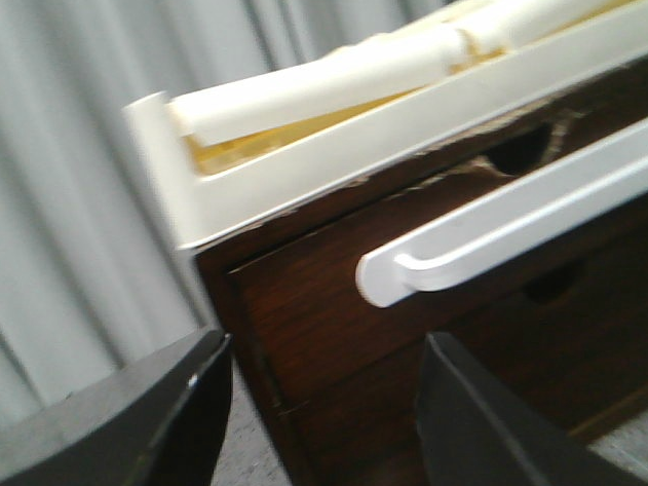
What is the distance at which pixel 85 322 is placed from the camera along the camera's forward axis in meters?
0.757

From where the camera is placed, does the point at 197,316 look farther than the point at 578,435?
Yes

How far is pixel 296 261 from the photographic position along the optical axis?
0.248 metres

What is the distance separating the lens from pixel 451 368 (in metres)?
0.095

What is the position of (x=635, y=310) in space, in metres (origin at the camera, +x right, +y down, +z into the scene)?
(0.180, 0.039, 0.297)

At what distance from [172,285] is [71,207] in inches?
7.13

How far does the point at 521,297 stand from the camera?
279 mm

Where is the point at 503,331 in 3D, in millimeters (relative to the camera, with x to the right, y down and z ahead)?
(99, 48, 282)

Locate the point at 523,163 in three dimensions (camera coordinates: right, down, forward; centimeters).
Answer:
(10.6, -4.2, 26.9)

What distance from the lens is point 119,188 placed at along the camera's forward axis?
73.6 centimetres

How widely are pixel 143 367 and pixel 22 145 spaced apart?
0.350 m

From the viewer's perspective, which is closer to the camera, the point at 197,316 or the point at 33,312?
the point at 33,312

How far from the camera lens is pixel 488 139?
0.837ft

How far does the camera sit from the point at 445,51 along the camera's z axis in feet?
0.828

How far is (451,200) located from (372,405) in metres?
0.116

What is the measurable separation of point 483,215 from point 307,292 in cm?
9.5

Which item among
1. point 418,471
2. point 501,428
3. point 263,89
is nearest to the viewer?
point 501,428

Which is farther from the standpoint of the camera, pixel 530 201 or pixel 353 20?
pixel 353 20

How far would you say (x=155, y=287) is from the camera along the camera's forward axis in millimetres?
777

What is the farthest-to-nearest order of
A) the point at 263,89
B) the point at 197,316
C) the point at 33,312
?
the point at 197,316 → the point at 33,312 → the point at 263,89

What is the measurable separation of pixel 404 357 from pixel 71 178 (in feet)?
1.968

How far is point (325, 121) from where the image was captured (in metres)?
0.250

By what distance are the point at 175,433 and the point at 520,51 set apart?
24.9 centimetres
